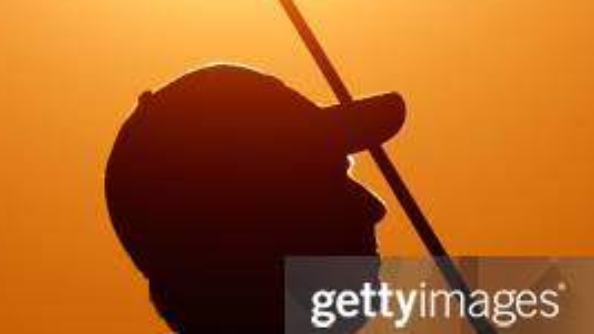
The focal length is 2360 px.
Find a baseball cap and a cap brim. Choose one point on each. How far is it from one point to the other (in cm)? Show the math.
Baseball cap: pixel (225, 154), depth ≈ 207.1 cm
Cap brim: pixel (363, 121), depth ≈ 209.8 cm
Offset across the image ≈ 12.4 cm
Depth offset = 209.8 - 207.1 = 2.7 cm
Distance = √(offset across the image² + depth offset²) = √(12.4² + 2.7²) = 12.7 cm
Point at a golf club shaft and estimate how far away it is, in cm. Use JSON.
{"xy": [406, 199], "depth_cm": 201.5}
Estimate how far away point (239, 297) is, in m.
2.058
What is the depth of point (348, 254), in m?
2.065
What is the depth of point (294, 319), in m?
2.045
